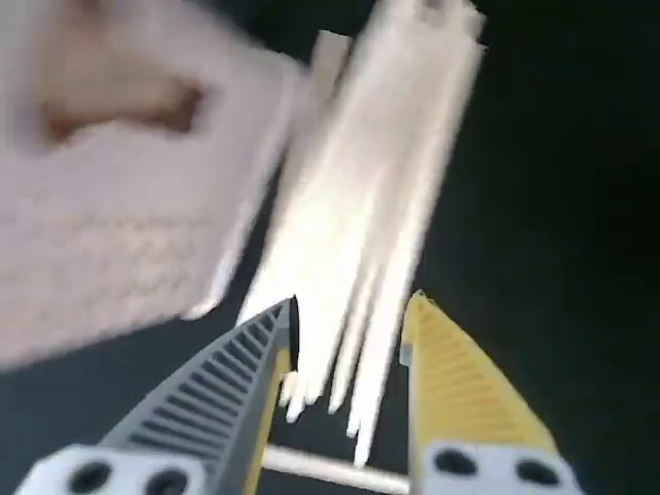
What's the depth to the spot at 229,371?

The range from the camera to the spot at 229,371 is 10.1 cm.

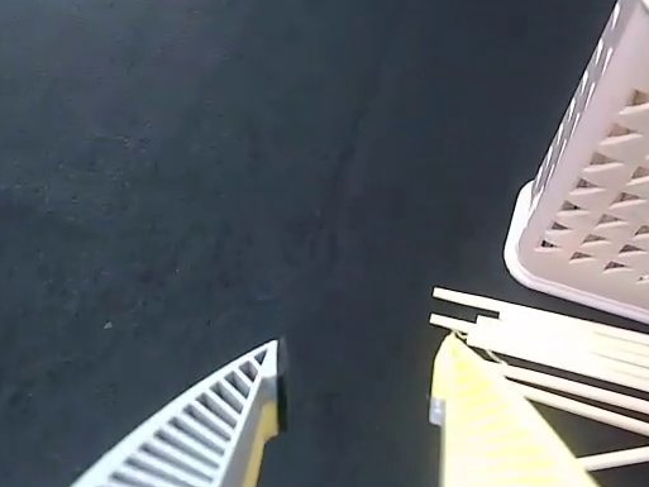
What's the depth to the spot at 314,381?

The range from the camera to the spot at 314,381 is 26.2 cm.

